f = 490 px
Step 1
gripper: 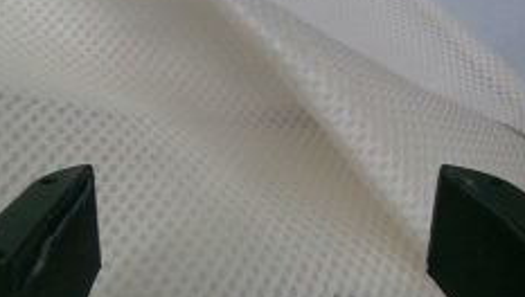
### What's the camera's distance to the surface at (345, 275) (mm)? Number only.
151

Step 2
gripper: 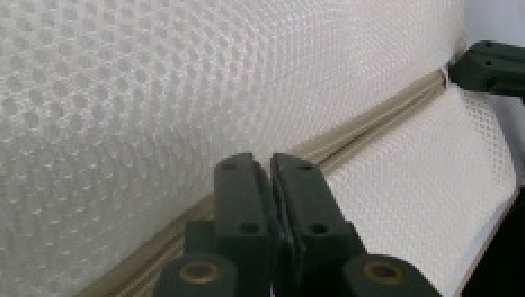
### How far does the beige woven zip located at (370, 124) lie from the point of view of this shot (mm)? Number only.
210

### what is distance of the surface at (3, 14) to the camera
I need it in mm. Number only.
99

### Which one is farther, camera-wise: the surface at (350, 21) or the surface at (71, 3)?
surface at (350, 21)

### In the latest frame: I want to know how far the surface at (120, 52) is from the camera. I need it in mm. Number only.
118

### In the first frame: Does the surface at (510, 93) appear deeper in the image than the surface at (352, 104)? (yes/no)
Yes

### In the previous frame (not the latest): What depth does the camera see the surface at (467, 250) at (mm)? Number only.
90

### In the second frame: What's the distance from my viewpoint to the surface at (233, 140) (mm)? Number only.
146

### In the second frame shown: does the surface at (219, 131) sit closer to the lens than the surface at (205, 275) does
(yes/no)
No

